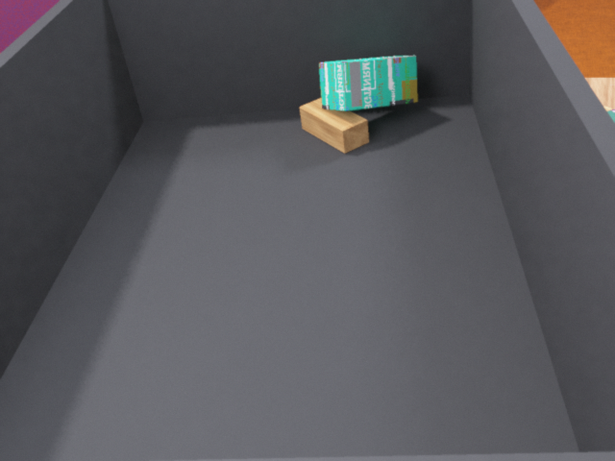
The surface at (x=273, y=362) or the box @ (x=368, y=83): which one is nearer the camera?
That would be the surface at (x=273, y=362).
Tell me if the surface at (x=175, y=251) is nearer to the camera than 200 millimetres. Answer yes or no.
No
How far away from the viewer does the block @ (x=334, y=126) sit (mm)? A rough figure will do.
It's roughly 653 millimetres from the lens.
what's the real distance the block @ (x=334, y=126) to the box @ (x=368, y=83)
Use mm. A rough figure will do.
Roughly 53 millimetres in a straight line.
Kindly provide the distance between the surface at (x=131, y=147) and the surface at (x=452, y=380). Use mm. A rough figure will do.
Around 459 millimetres.
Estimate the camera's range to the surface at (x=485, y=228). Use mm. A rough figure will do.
It's about 537 millimetres away.
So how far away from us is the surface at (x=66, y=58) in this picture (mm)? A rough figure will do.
Around 594 millimetres.
